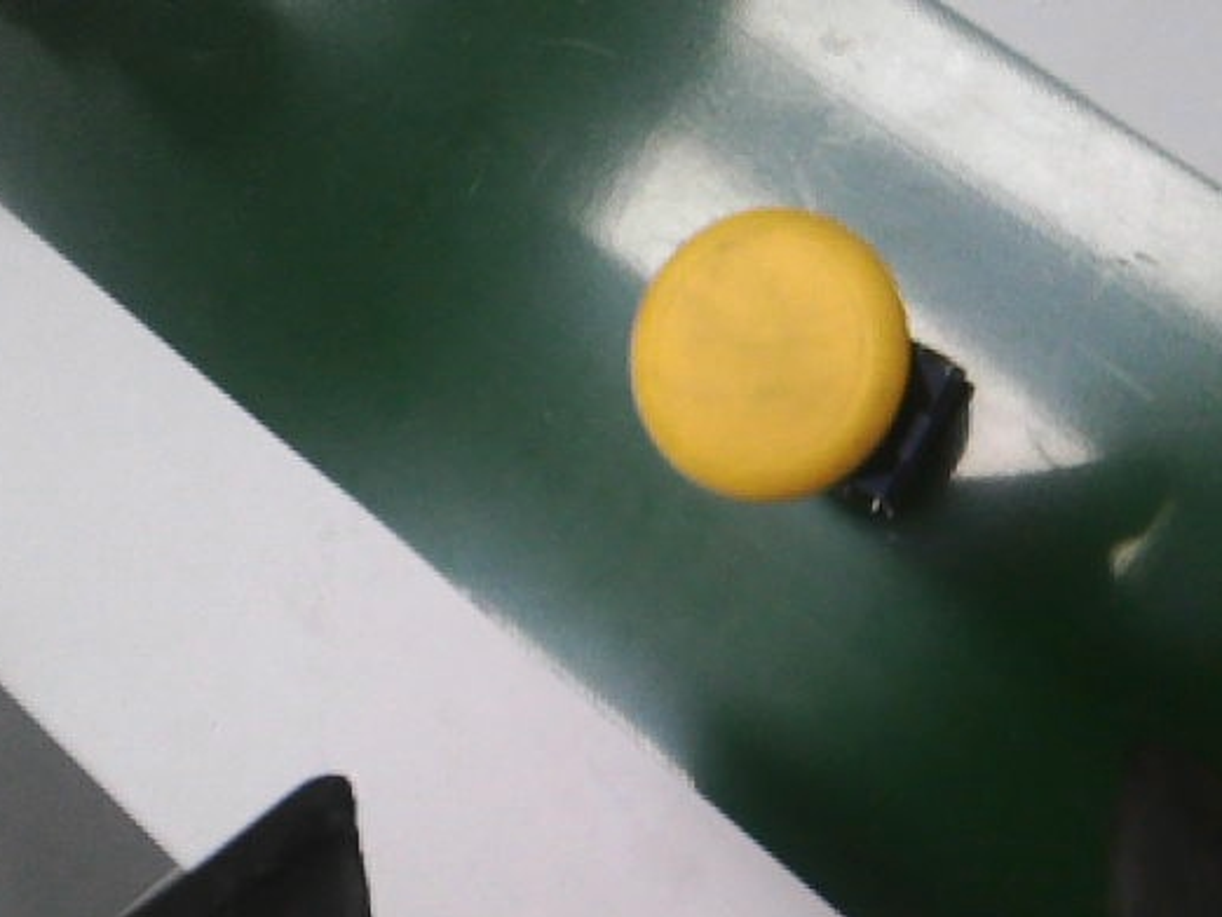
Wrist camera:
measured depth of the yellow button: 0.14m
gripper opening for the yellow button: 0.03m
